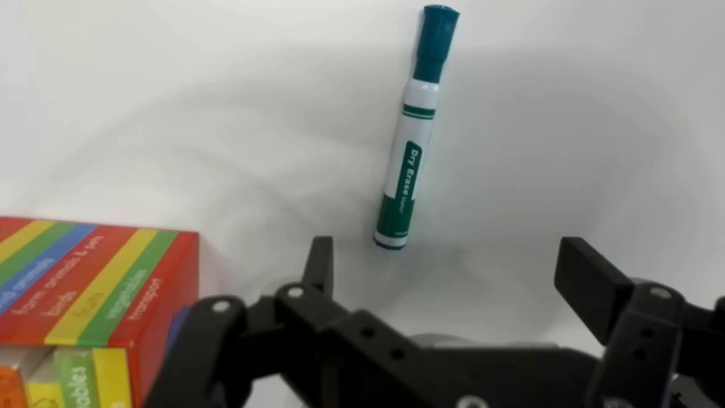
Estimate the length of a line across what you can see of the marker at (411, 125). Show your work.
True span ≈ 2.0 cm
Edges: (398, 123), (431, 130)
Span in pixels = √((431 − 398)² + (130 − 123)²) = 34 px
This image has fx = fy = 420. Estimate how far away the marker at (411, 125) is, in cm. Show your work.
Distance from the camera = focal length × true span ÷ span in pixels = 420 × 2.0 ÷ 34 = 24.7 cm
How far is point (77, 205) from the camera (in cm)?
24.0
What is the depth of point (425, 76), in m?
0.23
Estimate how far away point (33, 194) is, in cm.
23.5
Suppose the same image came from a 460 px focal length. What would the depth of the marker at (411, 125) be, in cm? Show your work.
Distance from the camera = focal length × true span ÷ span in pixels = 460 × 2.0 ÷ 34 = 27.1 cm
